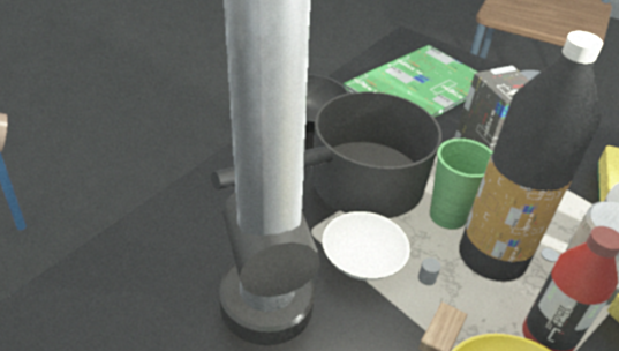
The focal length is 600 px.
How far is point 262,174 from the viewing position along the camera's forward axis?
523 mm

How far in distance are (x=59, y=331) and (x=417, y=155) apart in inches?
21.29

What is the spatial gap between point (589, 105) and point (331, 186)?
0.332 meters

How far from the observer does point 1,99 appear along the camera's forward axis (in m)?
2.436

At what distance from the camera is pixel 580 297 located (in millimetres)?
618

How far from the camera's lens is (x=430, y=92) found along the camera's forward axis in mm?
1051

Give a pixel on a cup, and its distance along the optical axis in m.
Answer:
(455, 185), 0.761 m

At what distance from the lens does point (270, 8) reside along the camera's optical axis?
1.371 feet

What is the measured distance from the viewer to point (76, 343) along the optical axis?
0.648 meters

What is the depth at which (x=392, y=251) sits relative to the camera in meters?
0.771

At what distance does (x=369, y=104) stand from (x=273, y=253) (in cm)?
38.9

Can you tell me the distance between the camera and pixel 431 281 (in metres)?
0.743

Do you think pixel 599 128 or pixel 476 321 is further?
pixel 599 128

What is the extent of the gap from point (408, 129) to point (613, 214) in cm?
29.8

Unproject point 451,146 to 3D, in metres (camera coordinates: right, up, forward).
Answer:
(0.184, 0.038, 0.797)

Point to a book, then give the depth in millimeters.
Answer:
(420, 80), 1079 millimeters

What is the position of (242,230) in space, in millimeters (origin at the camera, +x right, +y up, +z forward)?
(-66, -54, 590)
